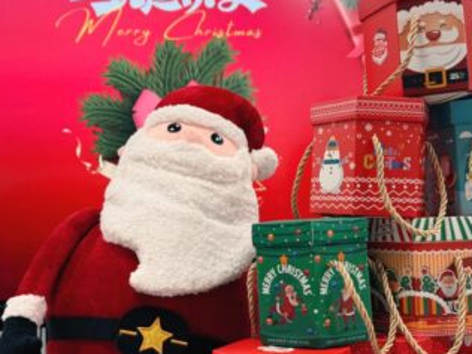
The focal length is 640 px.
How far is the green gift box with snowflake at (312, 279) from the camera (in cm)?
67.8
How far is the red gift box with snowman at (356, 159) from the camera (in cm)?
77.9
